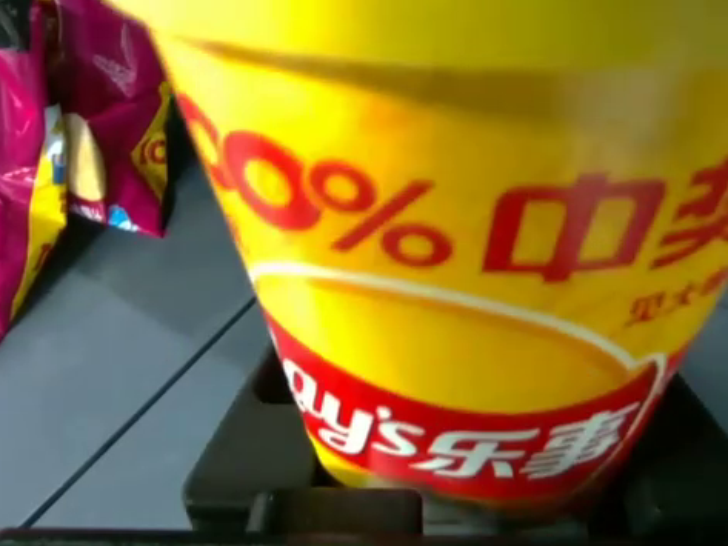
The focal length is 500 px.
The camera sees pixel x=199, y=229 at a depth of 343 mm.
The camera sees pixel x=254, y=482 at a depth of 74 mm.
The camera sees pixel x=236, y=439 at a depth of 81 mm.
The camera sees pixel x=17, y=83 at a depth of 275 mm.
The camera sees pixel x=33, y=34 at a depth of 264 mm.
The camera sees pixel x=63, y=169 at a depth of 312 mm.
